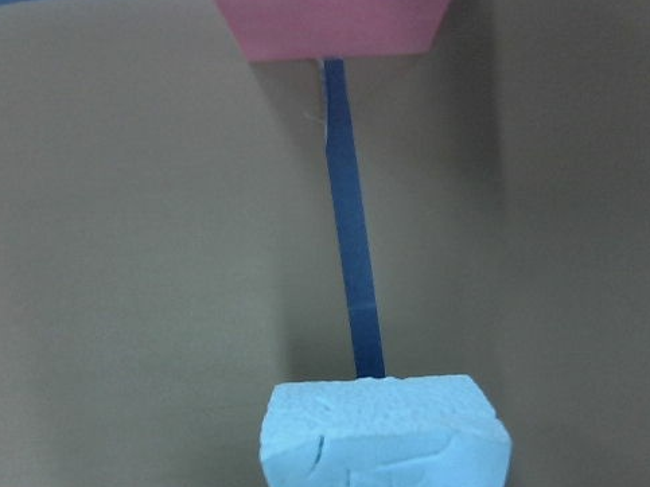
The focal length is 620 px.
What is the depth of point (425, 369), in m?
0.213
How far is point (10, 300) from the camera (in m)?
0.211
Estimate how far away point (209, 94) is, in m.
0.204
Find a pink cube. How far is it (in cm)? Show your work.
Position in the image: (280, 22)
Endpoints: (229, 22), (439, 22)
Span in the image = 439 - 229 = 210 px
Actual span ≈ 5.8 cm
Depth = focal length · actual span / span in the image = 620 · 5.8 / 210 = 17.1 cm
